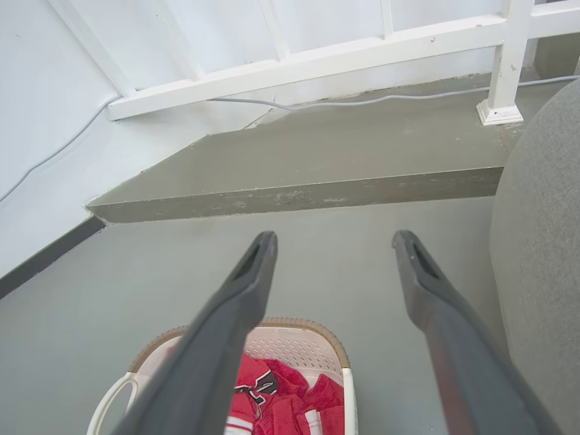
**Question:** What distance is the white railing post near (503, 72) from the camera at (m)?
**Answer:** Approximately 0.466 m

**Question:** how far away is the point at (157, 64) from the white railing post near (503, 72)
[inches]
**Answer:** Approximately 29.3 in

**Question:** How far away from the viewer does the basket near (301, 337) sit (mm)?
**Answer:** Approximately 366 mm

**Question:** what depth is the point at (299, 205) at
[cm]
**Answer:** Approximately 64.8 cm

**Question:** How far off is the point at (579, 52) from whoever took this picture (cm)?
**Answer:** Approximately 53.3 cm

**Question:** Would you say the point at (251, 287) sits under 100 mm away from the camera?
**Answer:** Yes

